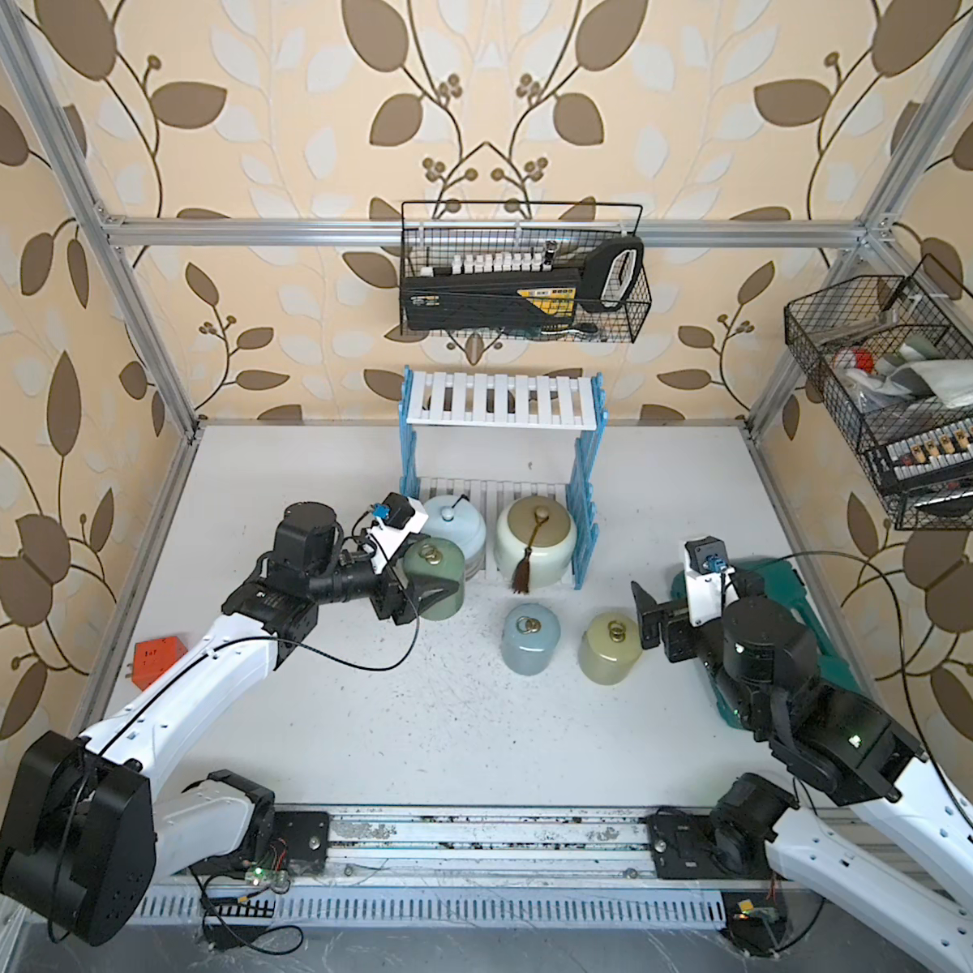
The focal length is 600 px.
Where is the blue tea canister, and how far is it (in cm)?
(530, 632), 84.5 cm
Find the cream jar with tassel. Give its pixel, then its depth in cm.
(536, 537), 90.7 cm
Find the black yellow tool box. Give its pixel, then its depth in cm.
(472, 298), 84.3 cm
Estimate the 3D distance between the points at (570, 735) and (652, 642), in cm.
25.5
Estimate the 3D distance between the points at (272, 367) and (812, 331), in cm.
91.6
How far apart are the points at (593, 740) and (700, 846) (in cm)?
17.0
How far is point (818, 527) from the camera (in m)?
1.089
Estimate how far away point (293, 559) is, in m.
0.627
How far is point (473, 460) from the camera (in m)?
1.166
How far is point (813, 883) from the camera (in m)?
0.600
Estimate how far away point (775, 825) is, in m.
0.636
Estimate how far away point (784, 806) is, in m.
0.649
